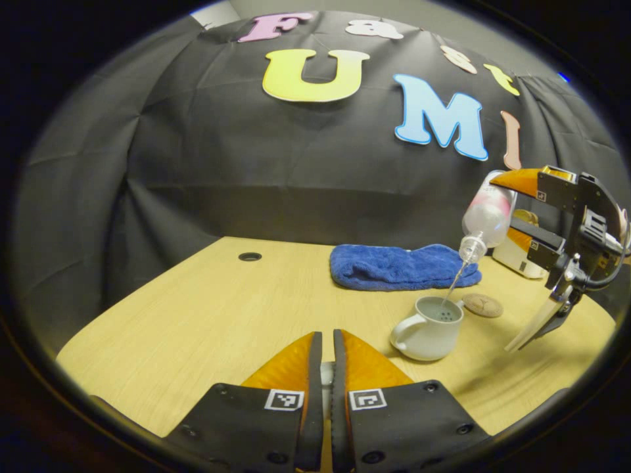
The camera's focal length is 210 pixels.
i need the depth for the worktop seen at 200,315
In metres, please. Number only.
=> 0.258
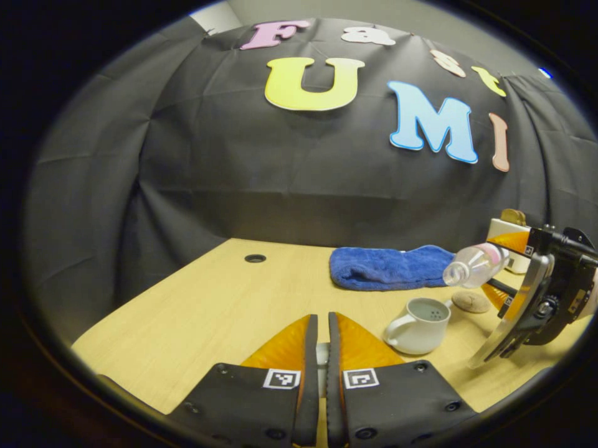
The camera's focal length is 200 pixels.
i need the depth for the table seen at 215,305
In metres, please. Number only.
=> 0.297
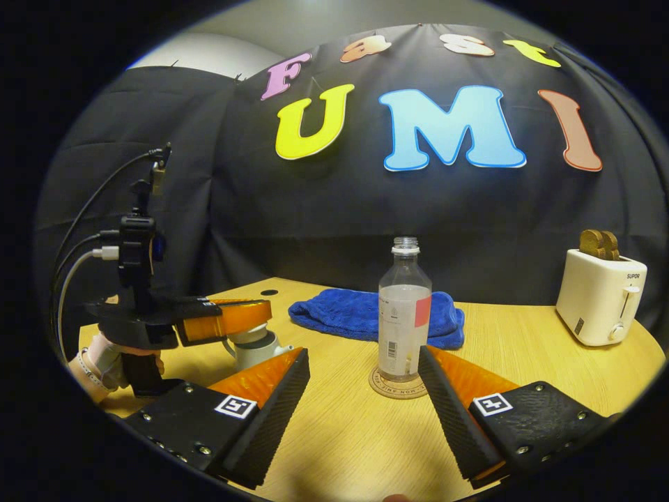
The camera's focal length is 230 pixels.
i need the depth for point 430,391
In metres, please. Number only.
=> 0.099
